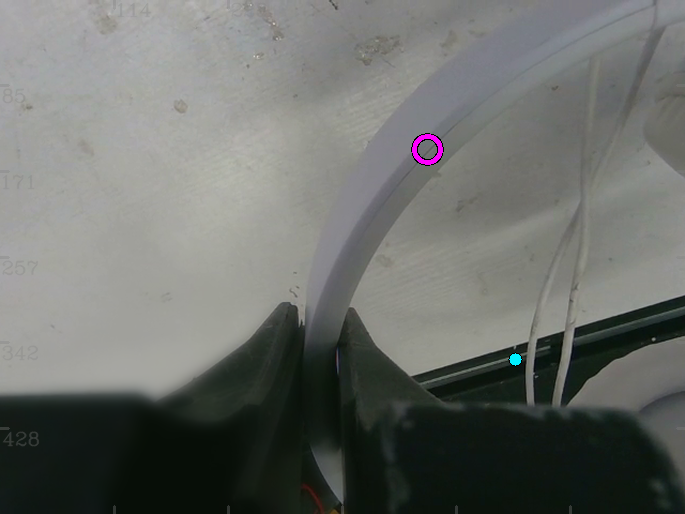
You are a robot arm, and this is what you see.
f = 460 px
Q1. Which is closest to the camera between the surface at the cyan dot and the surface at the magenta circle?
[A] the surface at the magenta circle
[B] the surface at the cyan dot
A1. A

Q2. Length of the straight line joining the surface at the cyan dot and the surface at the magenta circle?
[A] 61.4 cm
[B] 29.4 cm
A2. B

